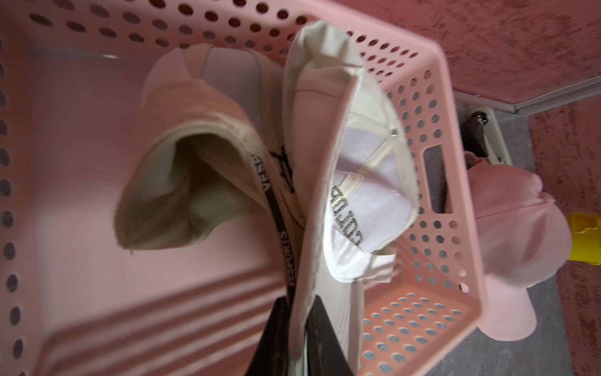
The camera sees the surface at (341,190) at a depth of 130 mm.
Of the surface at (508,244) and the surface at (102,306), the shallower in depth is the surface at (102,306).
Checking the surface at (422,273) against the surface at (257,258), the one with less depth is the surface at (257,258).
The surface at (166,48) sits 151 mm from the camera.
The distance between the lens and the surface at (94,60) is 145 mm.
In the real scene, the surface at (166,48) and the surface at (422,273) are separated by 319 mm, point to point.
